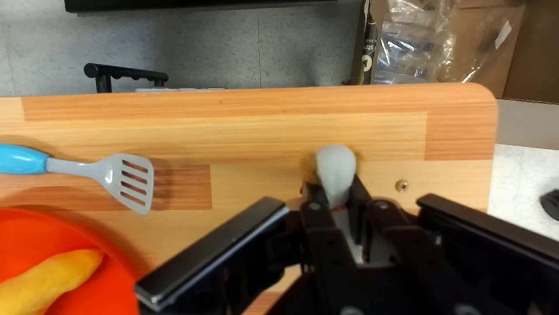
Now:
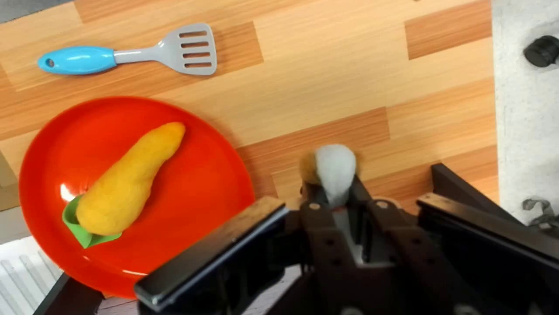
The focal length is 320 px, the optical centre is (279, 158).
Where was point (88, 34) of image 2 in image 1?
[28, 132]
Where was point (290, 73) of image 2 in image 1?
hidden
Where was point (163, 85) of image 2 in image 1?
[94, 204]
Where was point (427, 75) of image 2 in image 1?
hidden
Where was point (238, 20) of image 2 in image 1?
[194, 159]
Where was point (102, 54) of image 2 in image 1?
[32, 157]
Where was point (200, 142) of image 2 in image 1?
[118, 275]
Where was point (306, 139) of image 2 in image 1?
hidden
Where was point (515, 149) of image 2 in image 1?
hidden
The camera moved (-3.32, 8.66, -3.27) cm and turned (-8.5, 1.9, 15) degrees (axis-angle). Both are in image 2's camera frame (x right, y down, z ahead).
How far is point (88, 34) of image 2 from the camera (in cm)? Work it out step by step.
Same point in image 1: (28, 132)
Lens distortion: small
Corrected for the turn = (28, 132) rotated by (8.5, -1.9, -15) degrees = (4, 153)
Parallax in y = 153 − 34 = 119 px
Pixels from centre = 153 − 158 = -5 px
Depth = (focal length × move down − pixels from centre × move ahead) / parallax = (320 × 8.66 − (-5) × (-3.27)) / 119 = (2771.2 − 16.35) / 119 = 2754.85 / 119 = 23.1 cm
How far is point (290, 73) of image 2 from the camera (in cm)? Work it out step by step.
Same point in image 1: hidden, so can't triangulate
Depth by eye ≈ 24.7 cm
